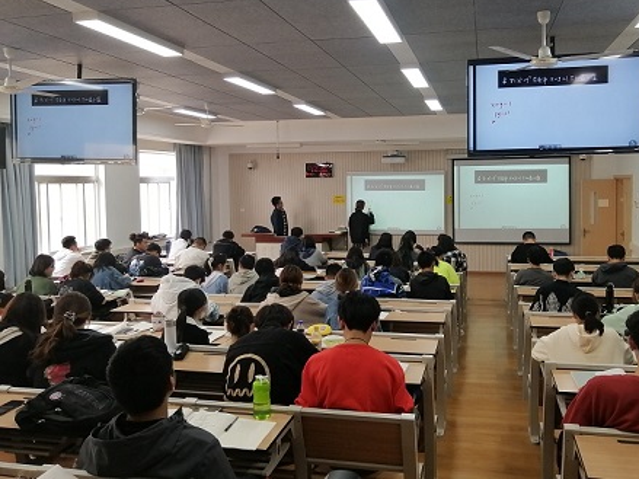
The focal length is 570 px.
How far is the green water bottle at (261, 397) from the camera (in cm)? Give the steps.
Endpoints: (261, 375), (262, 420)
True span: about 20.8 cm
Span in the image = sqrt((262 - 261)^2 + (420 - 375)^2) = 45 px
Depth = focal length * true span / span in the image = 570 * 20.8 / 45 = 263.5 cm
